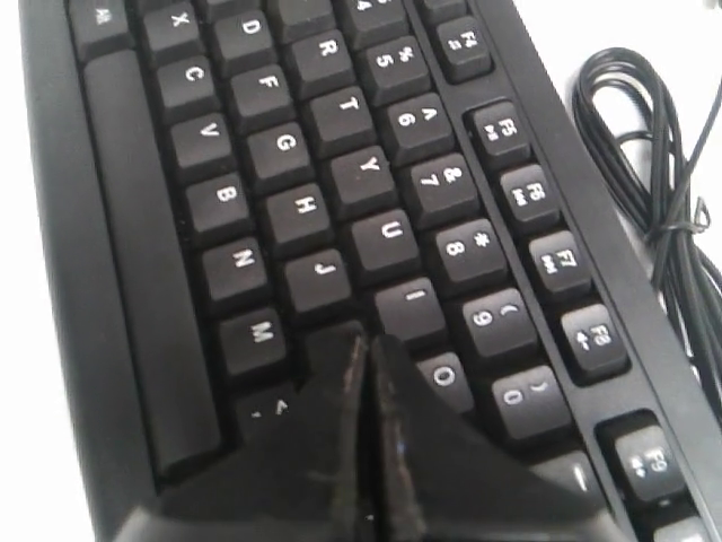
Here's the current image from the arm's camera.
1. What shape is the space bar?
A long, narrow rectangle.
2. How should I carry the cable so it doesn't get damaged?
Keep it loosely coiled, don't yank it.
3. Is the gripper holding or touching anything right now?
Its dark fingers look closed together over the keys, with nothing visibly held between them, though I can't tell whether they're touching the keys.
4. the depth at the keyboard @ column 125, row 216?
14.6 centimeters.
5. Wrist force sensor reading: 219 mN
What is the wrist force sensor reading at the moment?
The wrist force sensor reads 219 mN.
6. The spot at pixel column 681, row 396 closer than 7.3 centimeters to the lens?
No.
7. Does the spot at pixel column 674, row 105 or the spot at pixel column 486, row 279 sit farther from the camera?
The spot at pixel column 674, row 105.
